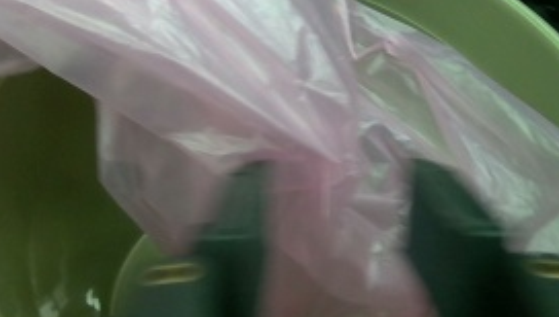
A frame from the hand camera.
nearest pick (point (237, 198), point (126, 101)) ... point (237, 198)
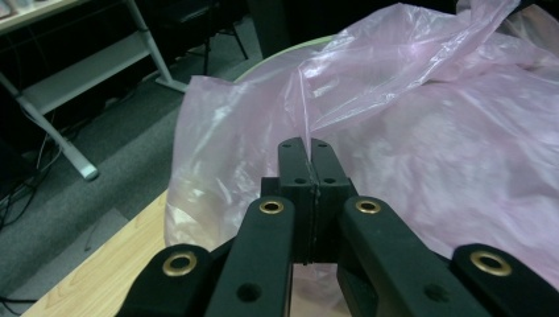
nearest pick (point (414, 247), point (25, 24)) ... point (414, 247)
